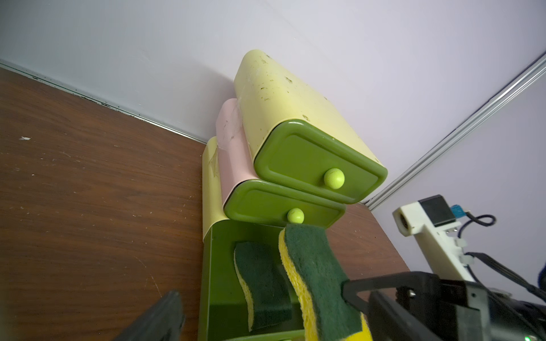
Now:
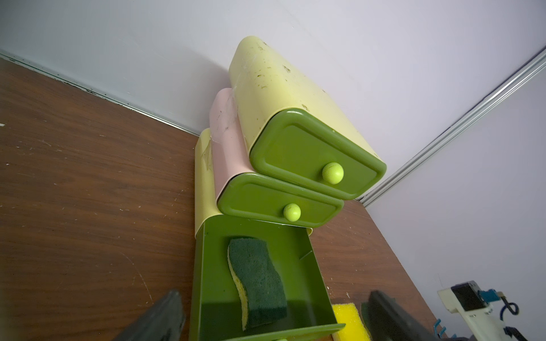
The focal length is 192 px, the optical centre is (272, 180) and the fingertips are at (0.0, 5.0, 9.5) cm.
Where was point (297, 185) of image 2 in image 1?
[300, 191]
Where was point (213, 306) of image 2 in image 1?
[220, 307]
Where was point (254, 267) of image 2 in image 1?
[259, 270]
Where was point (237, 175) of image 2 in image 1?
[242, 182]
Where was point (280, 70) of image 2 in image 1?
[282, 82]
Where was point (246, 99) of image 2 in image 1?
[251, 110]
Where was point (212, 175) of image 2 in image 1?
[219, 182]
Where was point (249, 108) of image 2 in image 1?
[253, 119]
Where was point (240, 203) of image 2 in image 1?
[246, 208]
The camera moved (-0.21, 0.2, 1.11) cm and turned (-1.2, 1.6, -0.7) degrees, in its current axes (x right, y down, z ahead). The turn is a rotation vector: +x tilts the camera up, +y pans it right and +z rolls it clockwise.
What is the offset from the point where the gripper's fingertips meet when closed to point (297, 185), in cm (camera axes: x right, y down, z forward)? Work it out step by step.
Match in image 1: (300, 191)
Lens distortion: small
Without the rotation = (300, 191) rotated by (1.2, -1.6, 0.7) degrees = (294, 187)
Shift in x = 294 - 297 = -3 px, too small to triangulate
Depth ~ 24.0 cm
Right of the camera = (x - centre x) * depth / focal length = (297 - 272) * 24.0 / 192 = 3.1 cm
Down from the camera = (y - centre y) * depth / focal length = (185 - 180) * 24.0 / 192 = 0.6 cm
Offset = (right, down, depth) - fingertips = (3.1, 0.6, 24.0) - (0.0, 5.0, 9.5) = (3.1, -4.4, 14.5) cm
Would the fingertips close on that exact spot? no
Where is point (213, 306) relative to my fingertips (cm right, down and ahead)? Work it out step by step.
Match in image 1: (220, 307)
Lens distortion: small
Without the rotation = (220, 307) rotated by (1.2, -1.6, 0.7) degrees = (213, 302)
Shift in y = 302 - 306 = -4 px, too small to triangulate
Depth ~ 23.3 cm
Right of the camera ~ -7.2 cm
Down from the camera ~ 14.3 cm
Offset = (right, down, depth) - fingertips = (-7.2, 14.3, 23.3) - (0.0, 5.0, 9.5) = (-7.2, 9.3, 13.8) cm
Would the fingertips close on that exact spot? no
